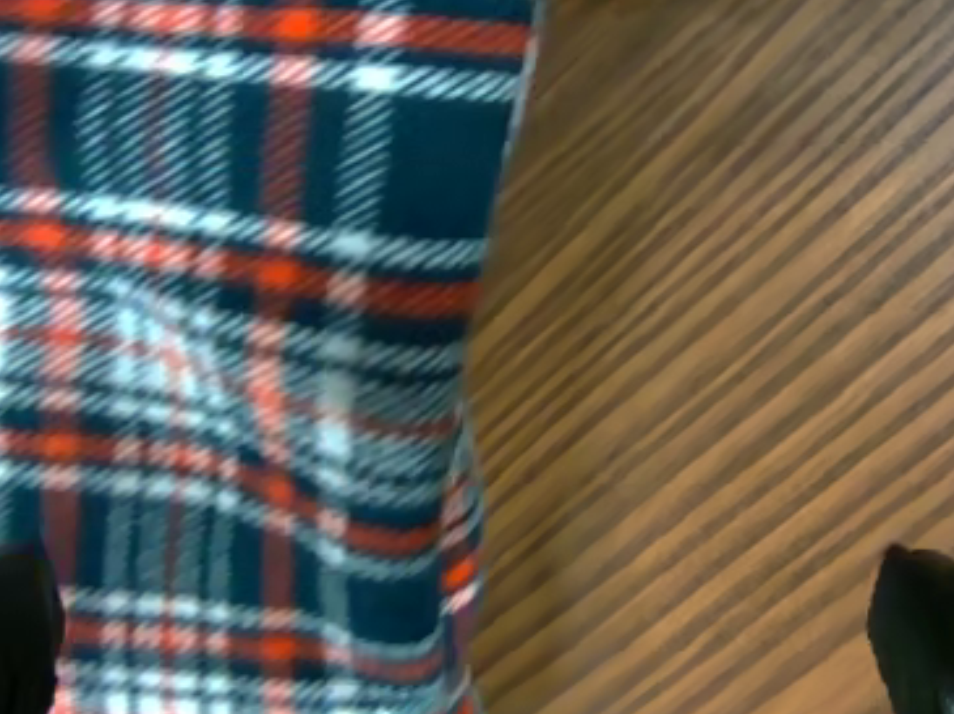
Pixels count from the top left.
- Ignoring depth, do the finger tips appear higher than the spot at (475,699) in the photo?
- Yes.
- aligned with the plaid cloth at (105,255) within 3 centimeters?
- No.
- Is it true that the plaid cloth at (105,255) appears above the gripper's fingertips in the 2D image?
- Yes.
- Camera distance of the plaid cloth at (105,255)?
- 13.2 centimeters.
